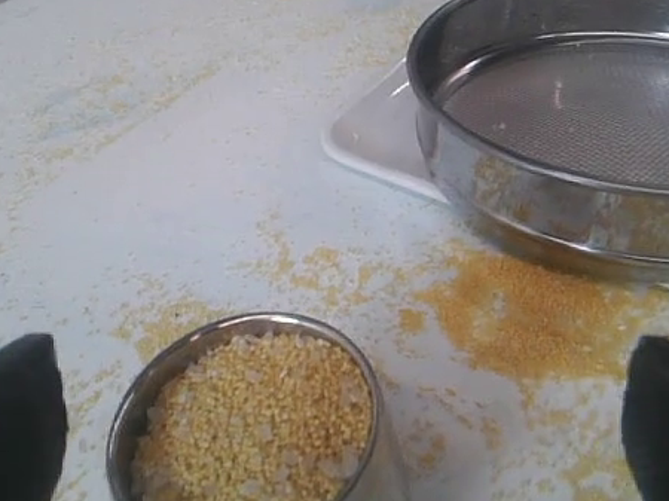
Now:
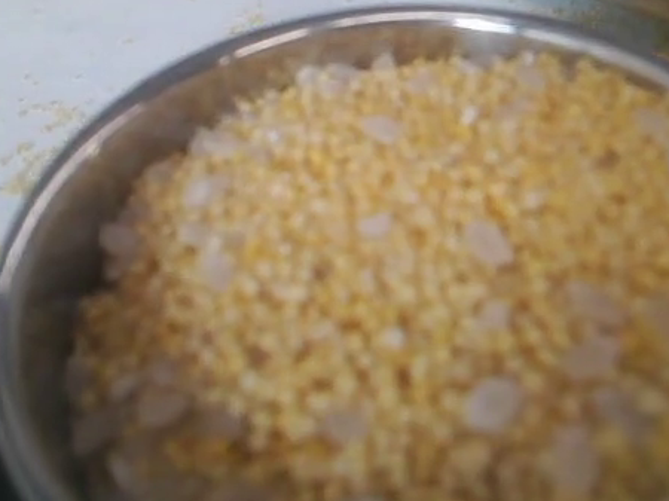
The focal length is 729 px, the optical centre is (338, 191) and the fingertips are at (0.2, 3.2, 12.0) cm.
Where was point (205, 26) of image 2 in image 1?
[241, 221]
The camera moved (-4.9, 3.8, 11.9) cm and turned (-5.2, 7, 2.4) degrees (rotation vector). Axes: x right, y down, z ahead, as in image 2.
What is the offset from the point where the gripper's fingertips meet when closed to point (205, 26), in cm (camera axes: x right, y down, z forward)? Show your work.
In image 1: (241, 221)
Lens distortion: small
With the camera's turn undone = (241, 221) rotated by (5.2, -7, -2.4) degrees = (148, 161)
Shift in y = 161 - 26 = 135 px
Pixels from centre = 161 - 191 = -30 px
Depth = (focal length * move down - pixels from centre * move ahead) / shift = (729 * 3.8 - (-30) * 11.9) / 135 = (2770.2 - (-357)) / 135 = 3127.2 / 135 = 23.2 cm
Right of the camera = (x - centre x) * depth / focal length = (205 - 338) * 23.2 / 729 = -4.2 cm
Down from the camera = (y - centre y) * depth / focal length = (26 - 191) * 23.2 / 729 = -5.3 cm
Offset = (right, down, depth) - fingertips = (-4.2, -5.3, 23.2) - (0.2, 3.2, 12.0) = (-4.4, -8.5, 11.2) cm
Would closing now pinch that exact spot? no
